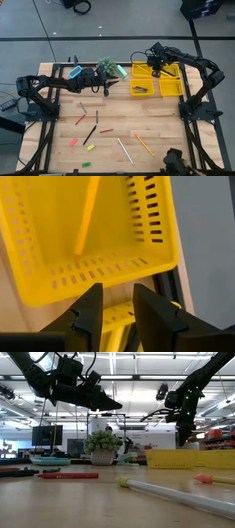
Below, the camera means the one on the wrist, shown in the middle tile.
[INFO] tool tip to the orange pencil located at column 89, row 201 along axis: 3.5 in
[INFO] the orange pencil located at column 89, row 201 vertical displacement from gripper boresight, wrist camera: 1.6 in up
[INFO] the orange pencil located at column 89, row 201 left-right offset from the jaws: 0.8 in left
